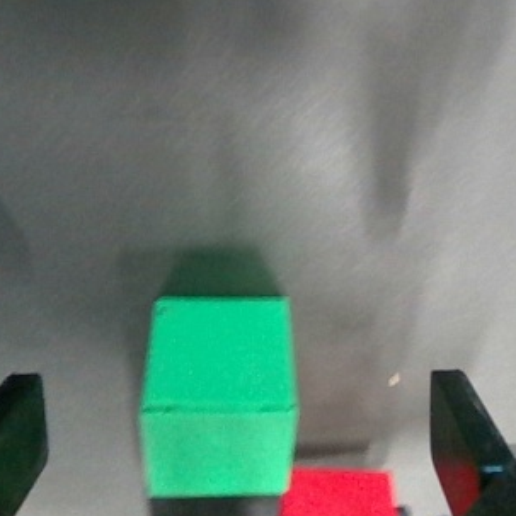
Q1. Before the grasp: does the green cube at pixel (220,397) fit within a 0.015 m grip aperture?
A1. no

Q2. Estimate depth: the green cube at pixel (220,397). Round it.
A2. 15 cm

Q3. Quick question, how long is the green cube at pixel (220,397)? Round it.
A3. 5 cm

